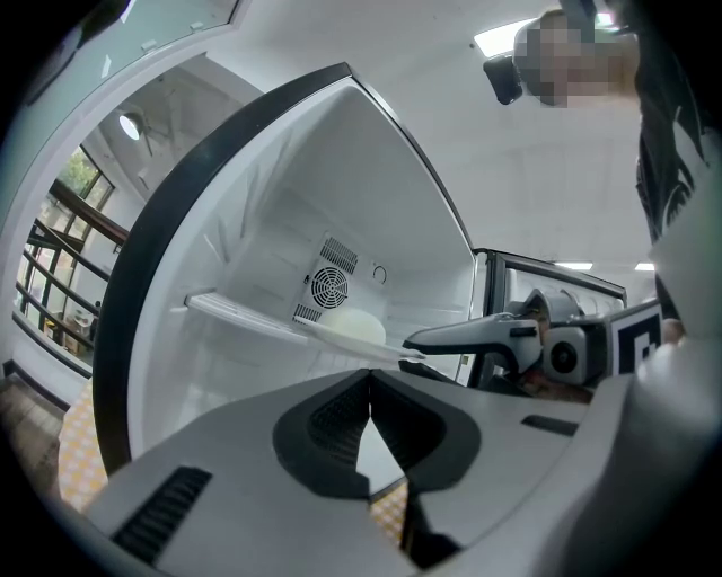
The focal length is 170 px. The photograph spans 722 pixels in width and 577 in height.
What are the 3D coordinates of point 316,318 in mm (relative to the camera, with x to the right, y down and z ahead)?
(-90, 56, 313)

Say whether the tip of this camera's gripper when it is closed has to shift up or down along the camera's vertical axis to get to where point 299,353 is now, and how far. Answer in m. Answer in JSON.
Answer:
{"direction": "down", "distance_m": 0.067}

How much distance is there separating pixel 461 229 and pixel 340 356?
1.145ft

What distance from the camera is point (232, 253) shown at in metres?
0.195

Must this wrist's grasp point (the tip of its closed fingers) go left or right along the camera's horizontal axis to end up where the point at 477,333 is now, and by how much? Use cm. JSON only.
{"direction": "right", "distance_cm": 7.9}

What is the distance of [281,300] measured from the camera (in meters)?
0.272

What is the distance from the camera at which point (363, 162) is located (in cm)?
19.6

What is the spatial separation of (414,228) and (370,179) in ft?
0.389

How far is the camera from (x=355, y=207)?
11.14 inches

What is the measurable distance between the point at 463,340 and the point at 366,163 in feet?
0.765

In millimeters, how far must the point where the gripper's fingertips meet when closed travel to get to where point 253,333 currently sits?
230

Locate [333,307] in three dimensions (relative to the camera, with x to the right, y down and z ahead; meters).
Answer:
(-0.061, 0.037, 0.337)

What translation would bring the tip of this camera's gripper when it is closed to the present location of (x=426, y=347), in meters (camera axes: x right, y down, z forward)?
(0.042, -0.006, 0.018)

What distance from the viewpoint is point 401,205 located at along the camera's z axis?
0.253 m

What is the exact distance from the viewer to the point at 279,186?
242mm

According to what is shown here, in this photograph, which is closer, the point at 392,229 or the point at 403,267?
the point at 392,229

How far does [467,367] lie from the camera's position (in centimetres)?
25.7

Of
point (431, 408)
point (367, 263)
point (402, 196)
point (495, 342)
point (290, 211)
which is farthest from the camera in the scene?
point (367, 263)

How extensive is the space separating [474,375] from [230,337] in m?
0.401

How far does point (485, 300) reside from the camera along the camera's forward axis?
0.922ft

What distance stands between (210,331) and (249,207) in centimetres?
19.6

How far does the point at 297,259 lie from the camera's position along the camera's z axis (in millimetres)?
290

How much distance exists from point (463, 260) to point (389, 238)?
0.533ft

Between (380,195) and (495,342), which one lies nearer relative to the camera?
(495,342)

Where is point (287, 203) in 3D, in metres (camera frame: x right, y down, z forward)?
(-0.138, -0.154, 0.274)

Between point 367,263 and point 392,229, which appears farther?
point 367,263

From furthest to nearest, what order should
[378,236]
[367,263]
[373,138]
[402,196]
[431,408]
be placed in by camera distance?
1. [367,263]
2. [378,236]
3. [402,196]
4. [373,138]
5. [431,408]
